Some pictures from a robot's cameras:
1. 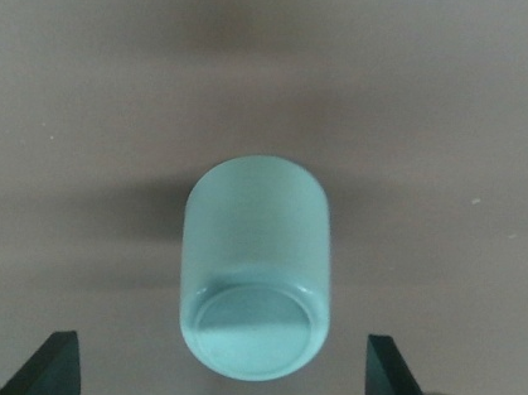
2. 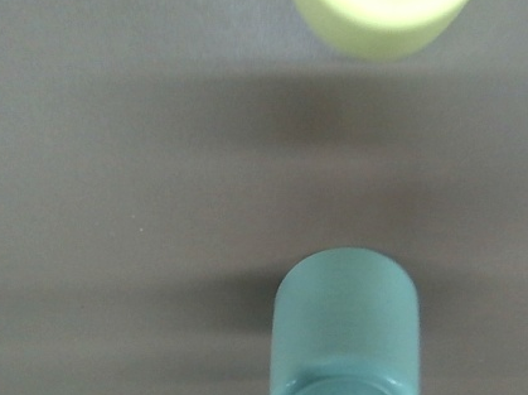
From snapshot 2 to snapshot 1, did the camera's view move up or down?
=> down
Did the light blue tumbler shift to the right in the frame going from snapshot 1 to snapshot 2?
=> yes
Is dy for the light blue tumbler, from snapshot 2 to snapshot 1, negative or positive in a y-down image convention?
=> negative
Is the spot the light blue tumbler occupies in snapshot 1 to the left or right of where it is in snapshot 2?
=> left
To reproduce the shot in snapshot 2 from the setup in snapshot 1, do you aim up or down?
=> up
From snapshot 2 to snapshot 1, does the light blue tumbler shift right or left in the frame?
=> left
